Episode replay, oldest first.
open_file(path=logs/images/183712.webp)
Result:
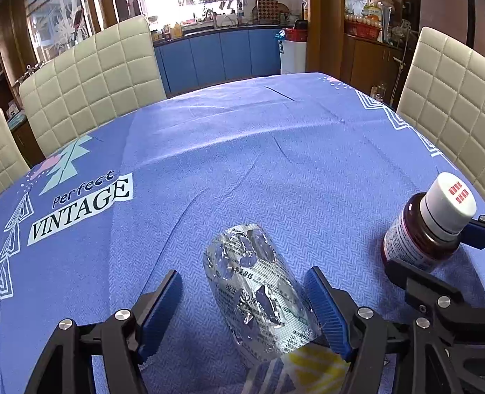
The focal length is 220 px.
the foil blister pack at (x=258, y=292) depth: 98 mm
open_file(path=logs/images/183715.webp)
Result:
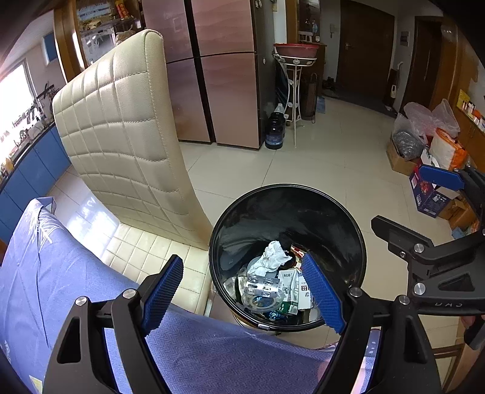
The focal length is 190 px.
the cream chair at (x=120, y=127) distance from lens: 229 mm
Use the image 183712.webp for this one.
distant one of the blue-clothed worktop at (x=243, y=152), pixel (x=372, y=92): Pixel (x=372, y=92)
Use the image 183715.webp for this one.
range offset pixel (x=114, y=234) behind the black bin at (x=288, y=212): 214 mm
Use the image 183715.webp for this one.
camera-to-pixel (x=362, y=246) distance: 224 mm
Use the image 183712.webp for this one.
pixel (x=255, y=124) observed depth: 243 mm
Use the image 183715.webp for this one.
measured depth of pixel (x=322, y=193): 286 mm
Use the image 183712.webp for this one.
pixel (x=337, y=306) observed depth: 75 mm
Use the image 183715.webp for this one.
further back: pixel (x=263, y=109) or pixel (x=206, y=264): Pixel (x=263, y=109)
